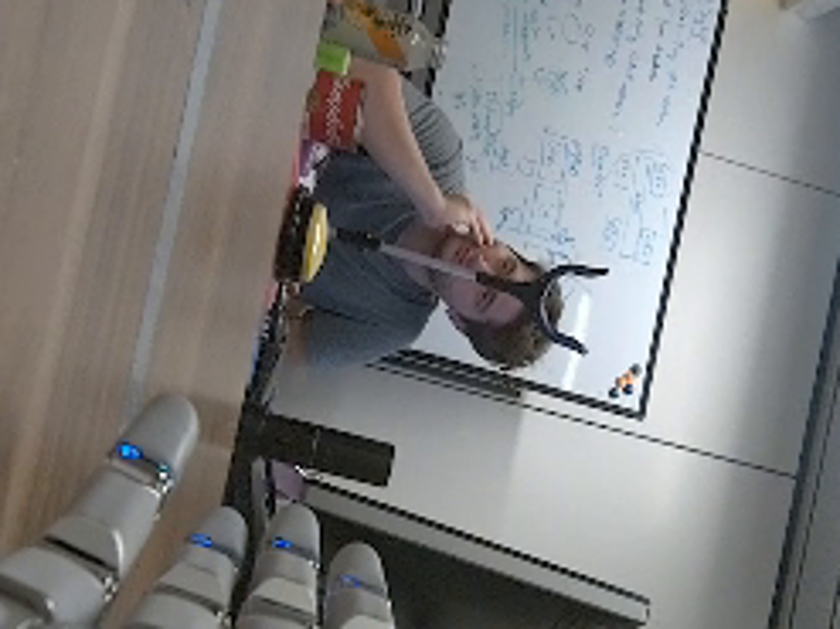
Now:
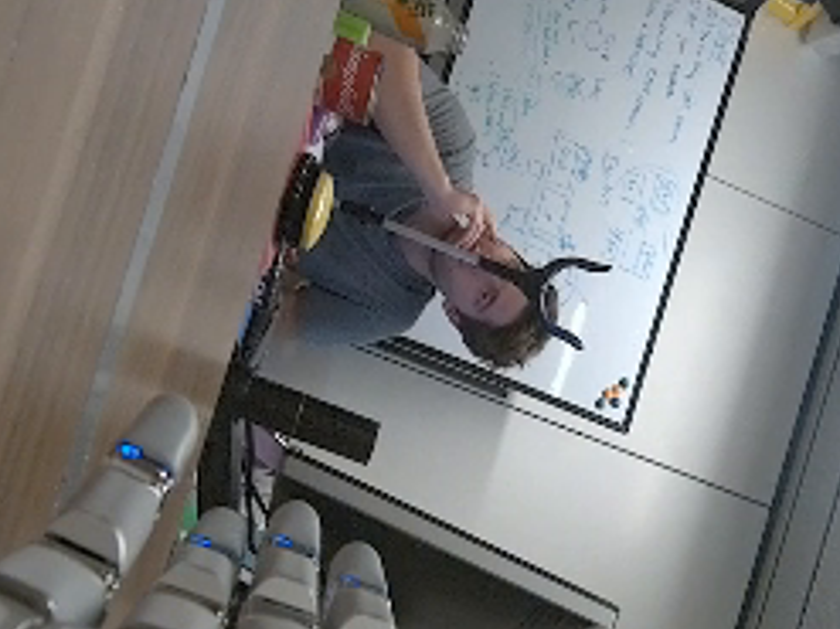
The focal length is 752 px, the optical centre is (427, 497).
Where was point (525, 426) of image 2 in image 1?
[539, 424]
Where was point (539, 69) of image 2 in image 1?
[520, 69]
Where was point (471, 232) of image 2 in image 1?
[468, 240]
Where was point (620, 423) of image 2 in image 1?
[635, 409]
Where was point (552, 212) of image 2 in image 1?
[547, 208]
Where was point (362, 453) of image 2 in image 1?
[380, 477]
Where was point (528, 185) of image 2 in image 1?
[520, 184]
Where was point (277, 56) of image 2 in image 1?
[261, 107]
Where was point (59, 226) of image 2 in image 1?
[71, 314]
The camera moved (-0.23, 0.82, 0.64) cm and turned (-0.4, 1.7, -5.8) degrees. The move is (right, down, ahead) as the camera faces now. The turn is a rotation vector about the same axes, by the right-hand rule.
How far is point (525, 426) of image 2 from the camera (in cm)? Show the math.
Same point in image 1: (539, 424)
Lens distortion: small
With the camera's turn undone = (539, 424) rotated by (0.4, -1.7, 5.8) degrees = (523, 430)
Disparity in y = 430 - 426 = 4 px, too small to triangulate
Depth by eye ≈ 238.4 cm
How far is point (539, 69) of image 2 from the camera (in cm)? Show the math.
Same point in image 1: (520, 69)
Lens distortion: small, but non-square pixels can throw off triangulation
Depth by eye ≈ 209.6 cm
